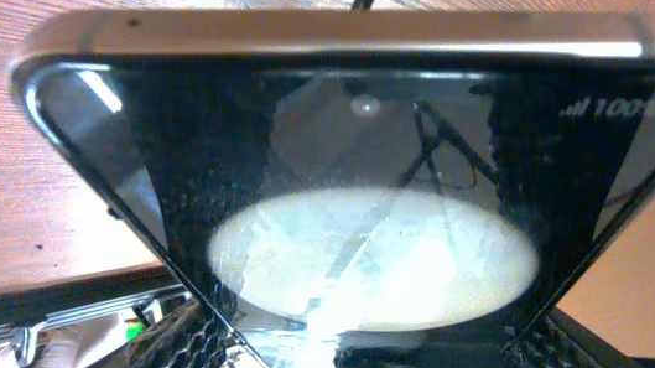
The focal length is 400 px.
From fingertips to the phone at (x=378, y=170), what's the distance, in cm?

5.0 cm

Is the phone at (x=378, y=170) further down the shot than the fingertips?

no

